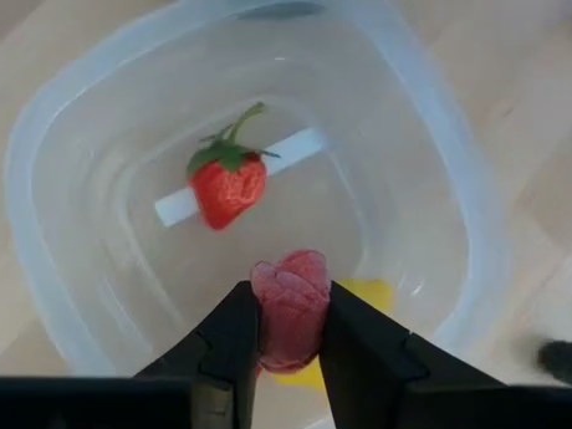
> In the photo, does the strawberry located at (228, 188) appear to the left of the hand? Return a boolean.
true
> How much reach is still needed along the approach axis to get level with the strawberry located at (228, 188)? Tell me briefly.
Roughly 5.9 centimetres.
> How far forward along the gripper's pointing direction does the open tub located at (73, 112) sit relative to the gripper's fingertips? Tell me briefly.
9.1 centimetres more.
